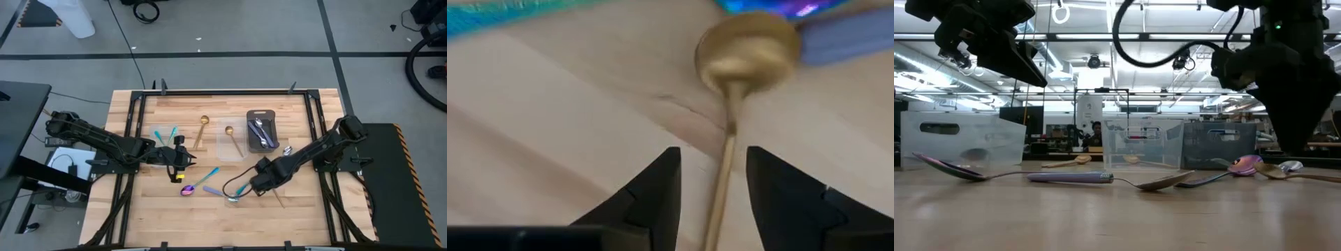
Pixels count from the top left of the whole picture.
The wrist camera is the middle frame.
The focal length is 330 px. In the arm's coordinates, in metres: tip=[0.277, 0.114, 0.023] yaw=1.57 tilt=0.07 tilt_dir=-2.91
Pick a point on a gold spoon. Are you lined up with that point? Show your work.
Gold spoon: pixel (735, 91)
Going straight down, the gripper lands at: (713, 122)
Offset right in the image: about 0.008 m
Offset up in the image: about 0.017 m
Image right, in the arm's axes = (cos(yaw), sin(yaw)) = (cos(1.57), sin(1.57)) = (0.001, 1.000)
Image up, in the arm's axes = (-sin(yaw), cos(yaw)) = (-1.000, 0.001)
Move = offset right * image right + offset up * image up = 0.008 * (0.001, 1.000) + 0.017 * (-1.000, 0.001) = (-0.017, 0.008) m
Target = tip + move = (0.277, 0.114) + (-0.017, 0.008) = (0.260, 0.122) m
Distance to move = sqrt((-0.017)^2 + 0.008^2) = 0.019 m
Lined up (within 0.02 m)? 0.019 < 0.02, so yes
